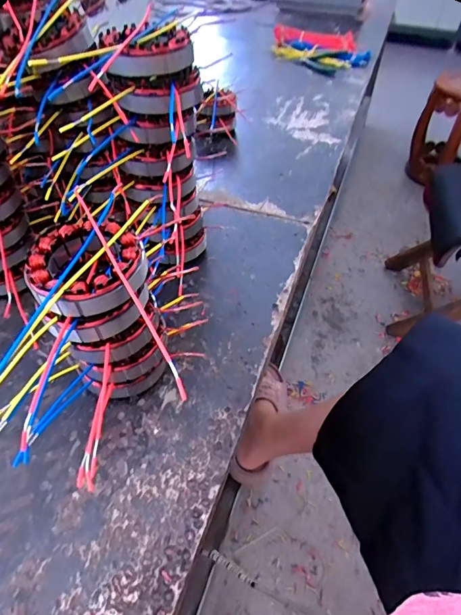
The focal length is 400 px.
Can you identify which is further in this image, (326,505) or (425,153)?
(425,153)

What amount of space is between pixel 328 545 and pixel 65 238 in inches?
30.88

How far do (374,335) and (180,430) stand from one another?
0.886 metres

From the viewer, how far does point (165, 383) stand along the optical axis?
16.25 inches

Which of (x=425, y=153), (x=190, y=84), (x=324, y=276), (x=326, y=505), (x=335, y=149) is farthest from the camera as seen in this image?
(x=425, y=153)

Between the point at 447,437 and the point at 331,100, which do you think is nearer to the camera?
the point at 447,437

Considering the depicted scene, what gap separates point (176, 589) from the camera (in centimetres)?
29.2

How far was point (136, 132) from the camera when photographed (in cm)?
40.7

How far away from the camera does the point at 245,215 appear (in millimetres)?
614

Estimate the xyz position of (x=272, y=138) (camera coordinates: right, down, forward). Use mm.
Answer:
(85, -345, 822)

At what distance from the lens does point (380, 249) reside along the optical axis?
4.472 feet

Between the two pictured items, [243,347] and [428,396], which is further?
[428,396]

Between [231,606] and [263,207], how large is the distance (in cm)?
71.4

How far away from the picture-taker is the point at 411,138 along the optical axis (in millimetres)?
1706

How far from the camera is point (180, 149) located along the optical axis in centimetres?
43.9

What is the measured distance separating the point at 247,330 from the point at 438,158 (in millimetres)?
1684

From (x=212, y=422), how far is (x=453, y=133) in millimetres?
1666

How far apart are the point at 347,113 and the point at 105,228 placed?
0.770 meters

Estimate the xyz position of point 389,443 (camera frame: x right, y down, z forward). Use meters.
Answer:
(0.208, 0.179, 0.531)

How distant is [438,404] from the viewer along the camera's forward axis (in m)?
0.485

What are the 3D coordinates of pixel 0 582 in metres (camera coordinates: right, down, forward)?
(-0.167, 0.200, 0.294)

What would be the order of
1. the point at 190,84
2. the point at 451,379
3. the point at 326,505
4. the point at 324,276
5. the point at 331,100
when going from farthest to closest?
the point at 324,276, the point at 331,100, the point at 326,505, the point at 451,379, the point at 190,84

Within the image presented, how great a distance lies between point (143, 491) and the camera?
340 mm
